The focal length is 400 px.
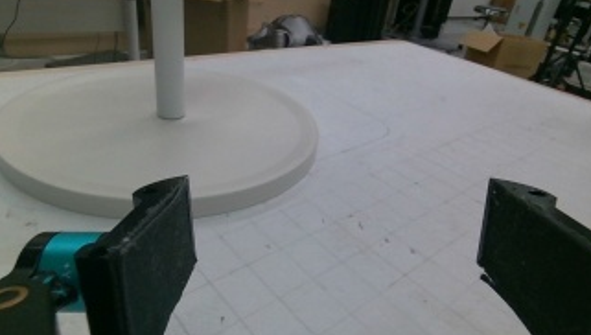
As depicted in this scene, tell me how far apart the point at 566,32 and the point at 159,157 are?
3.49 meters

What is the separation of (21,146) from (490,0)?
4591mm

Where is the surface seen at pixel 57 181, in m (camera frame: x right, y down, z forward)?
(-0.121, 0.007, 0.203)

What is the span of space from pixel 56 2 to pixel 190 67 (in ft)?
5.20

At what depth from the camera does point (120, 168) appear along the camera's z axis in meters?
0.22

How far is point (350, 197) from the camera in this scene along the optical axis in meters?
0.24

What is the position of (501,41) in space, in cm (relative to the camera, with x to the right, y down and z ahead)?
(125.1, -76.4, 243.1)

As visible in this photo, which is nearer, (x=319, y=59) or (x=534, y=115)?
(x=534, y=115)

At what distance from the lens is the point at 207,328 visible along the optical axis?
153 millimetres

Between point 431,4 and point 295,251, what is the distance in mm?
3863

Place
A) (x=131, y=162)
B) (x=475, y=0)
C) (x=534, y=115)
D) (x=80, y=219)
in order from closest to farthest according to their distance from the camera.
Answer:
(x=80, y=219), (x=131, y=162), (x=534, y=115), (x=475, y=0)

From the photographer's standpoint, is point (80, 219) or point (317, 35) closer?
point (80, 219)

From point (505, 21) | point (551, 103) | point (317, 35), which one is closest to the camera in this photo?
point (551, 103)

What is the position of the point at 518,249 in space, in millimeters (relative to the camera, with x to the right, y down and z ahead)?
(50, 18, 89)

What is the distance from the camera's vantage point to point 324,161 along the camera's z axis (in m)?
0.28

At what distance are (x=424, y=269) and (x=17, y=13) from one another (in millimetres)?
1931

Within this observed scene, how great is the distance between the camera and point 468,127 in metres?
0.37

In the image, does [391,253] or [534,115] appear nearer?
[391,253]

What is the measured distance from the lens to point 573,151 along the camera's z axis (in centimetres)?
35.7

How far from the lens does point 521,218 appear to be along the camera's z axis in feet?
0.29

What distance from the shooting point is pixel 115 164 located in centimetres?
22.5

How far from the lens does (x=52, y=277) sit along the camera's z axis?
72 mm

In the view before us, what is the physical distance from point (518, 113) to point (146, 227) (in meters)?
0.45
